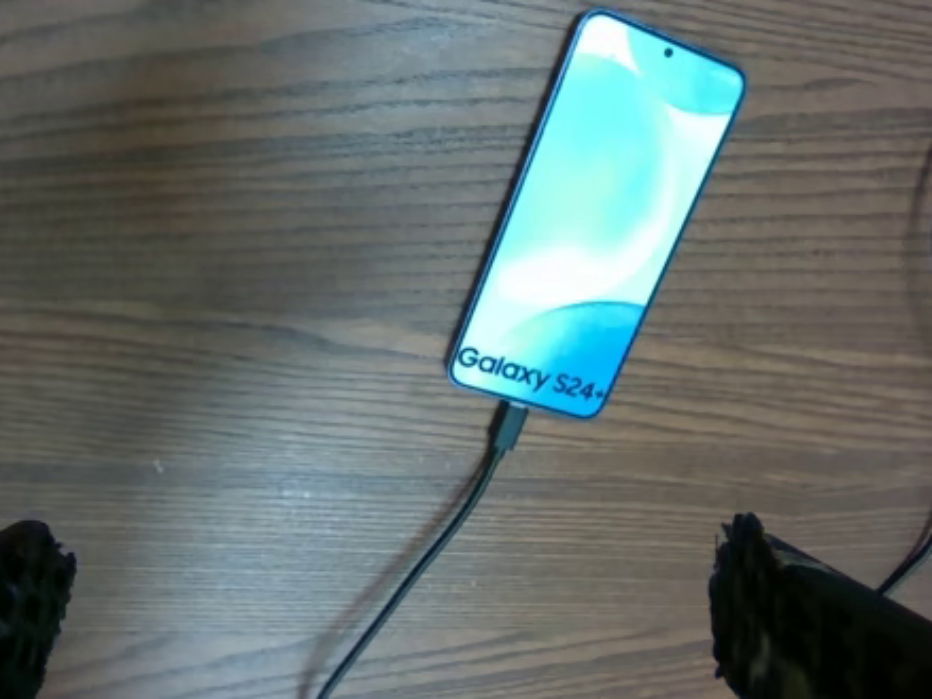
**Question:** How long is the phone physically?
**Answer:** around 160 millimetres

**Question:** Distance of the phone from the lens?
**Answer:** around 274 millimetres

